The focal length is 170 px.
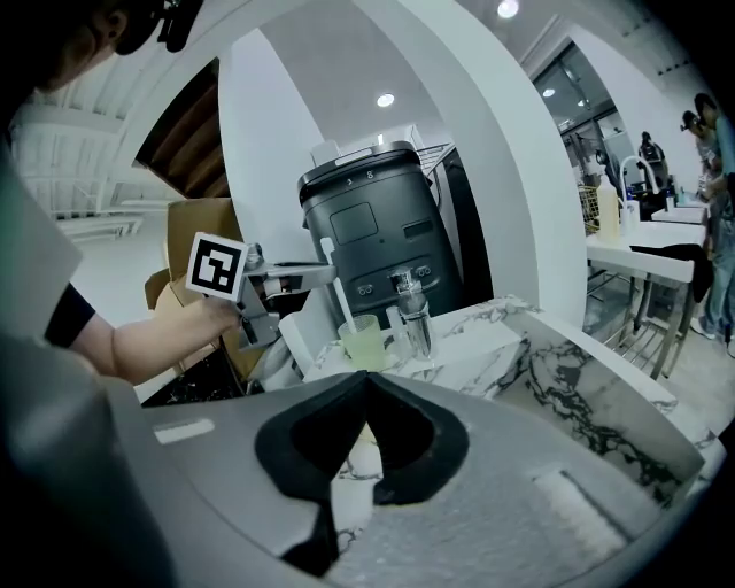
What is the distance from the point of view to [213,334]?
176 millimetres

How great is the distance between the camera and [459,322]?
333 mm

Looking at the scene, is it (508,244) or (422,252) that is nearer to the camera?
(508,244)

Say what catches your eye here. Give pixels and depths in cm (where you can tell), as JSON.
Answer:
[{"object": "toothbrush", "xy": [339, 289]}, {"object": "clear glass vessel", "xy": [412, 322]}, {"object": "pale green cup", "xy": [363, 341], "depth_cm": 30.0}]

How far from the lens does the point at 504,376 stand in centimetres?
25.9

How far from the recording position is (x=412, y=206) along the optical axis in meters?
0.578

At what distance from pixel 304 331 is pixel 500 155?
0.853m

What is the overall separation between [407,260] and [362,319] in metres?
0.362

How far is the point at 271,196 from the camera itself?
67.7 centimetres

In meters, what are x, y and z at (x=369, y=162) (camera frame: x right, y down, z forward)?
(0.003, -0.440, 0.520)

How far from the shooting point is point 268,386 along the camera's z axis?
825mm

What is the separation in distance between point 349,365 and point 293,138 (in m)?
1.638

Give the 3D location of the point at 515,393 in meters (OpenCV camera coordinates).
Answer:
(0.298, 0.210, 0.257)

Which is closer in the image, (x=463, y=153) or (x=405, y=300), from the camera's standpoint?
(x=405, y=300)

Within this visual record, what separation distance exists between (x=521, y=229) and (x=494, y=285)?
0.262 m

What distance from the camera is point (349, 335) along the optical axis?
0.985ft

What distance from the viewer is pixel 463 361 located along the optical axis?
26.2 cm

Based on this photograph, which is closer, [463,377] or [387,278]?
[463,377]
